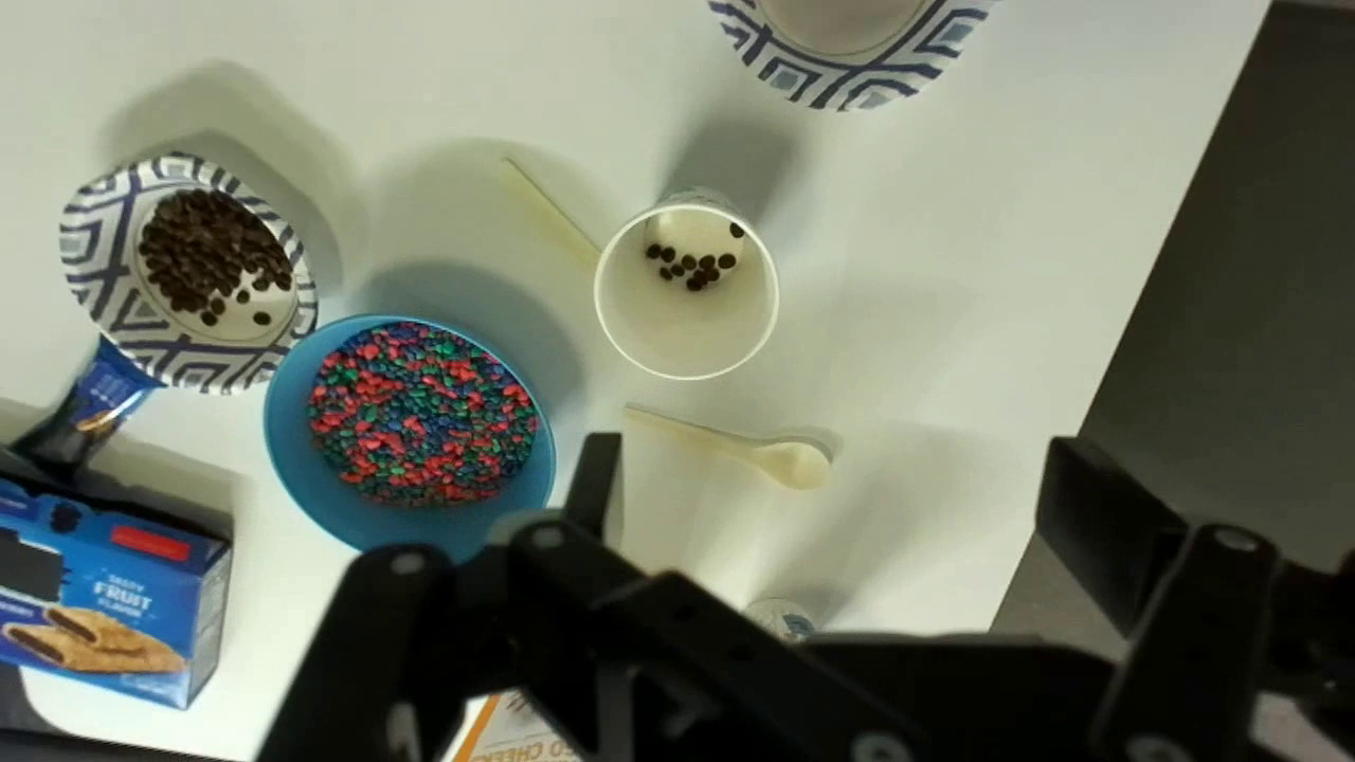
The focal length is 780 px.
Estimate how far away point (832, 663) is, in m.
0.09
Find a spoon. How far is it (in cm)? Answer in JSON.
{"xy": [792, 458], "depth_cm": 53.2}
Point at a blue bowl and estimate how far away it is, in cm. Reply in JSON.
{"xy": [368, 525], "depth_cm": 50.9}
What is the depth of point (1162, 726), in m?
0.07
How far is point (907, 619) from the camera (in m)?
0.59
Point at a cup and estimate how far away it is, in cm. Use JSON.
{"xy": [689, 324], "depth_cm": 43.0}
